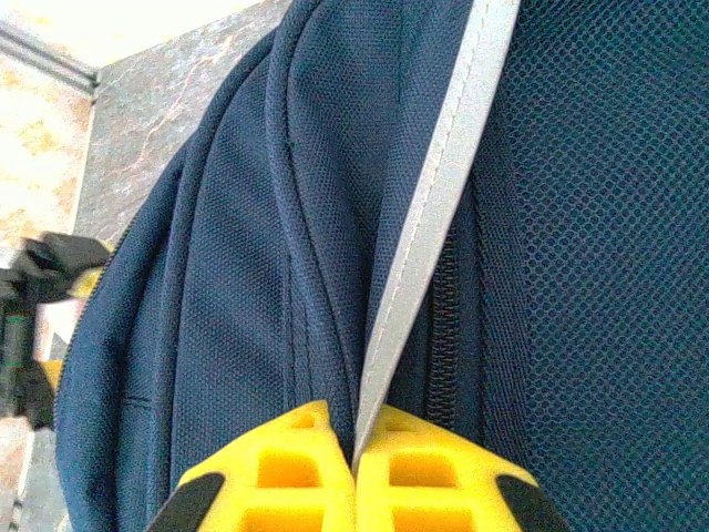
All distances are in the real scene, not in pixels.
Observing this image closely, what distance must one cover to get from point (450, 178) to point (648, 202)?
0.210 ft

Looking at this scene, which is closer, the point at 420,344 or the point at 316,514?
the point at 316,514

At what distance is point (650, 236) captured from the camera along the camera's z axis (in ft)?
0.34

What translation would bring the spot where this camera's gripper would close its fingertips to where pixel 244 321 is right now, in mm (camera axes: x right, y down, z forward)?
(-28, -21, 11)

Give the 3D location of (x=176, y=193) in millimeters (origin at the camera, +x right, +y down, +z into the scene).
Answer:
(-52, -20, 122)

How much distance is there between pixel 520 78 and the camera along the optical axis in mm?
109

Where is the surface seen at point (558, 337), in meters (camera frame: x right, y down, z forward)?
(0.047, 0.018, 0.101)

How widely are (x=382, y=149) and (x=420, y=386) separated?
5.4 cm

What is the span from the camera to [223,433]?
102 mm

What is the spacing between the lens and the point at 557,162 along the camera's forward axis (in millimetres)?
106

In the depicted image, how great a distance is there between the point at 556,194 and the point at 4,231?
77.7cm

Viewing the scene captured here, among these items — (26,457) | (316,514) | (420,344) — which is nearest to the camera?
(316,514)

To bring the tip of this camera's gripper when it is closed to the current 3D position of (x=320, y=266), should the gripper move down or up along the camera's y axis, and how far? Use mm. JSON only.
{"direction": "up", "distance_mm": 34}

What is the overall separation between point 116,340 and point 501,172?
4.50 inches

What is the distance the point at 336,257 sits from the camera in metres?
0.09

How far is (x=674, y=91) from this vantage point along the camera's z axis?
0.11 m

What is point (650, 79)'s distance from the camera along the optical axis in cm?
10.8

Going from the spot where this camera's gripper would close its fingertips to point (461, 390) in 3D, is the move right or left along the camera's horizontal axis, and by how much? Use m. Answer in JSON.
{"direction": "right", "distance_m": 0.022}

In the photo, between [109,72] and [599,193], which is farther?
[109,72]

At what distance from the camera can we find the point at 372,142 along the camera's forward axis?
0.10 meters

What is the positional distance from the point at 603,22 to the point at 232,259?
0.11 meters

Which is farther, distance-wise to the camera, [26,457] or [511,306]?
[26,457]

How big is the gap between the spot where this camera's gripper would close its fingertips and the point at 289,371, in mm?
20

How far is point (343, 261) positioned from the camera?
86 mm

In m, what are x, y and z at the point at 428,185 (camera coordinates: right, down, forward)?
(0.012, -0.013, 0.073)

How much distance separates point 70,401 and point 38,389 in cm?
24.8

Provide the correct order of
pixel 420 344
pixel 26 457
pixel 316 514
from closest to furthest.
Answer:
pixel 316 514 → pixel 420 344 → pixel 26 457
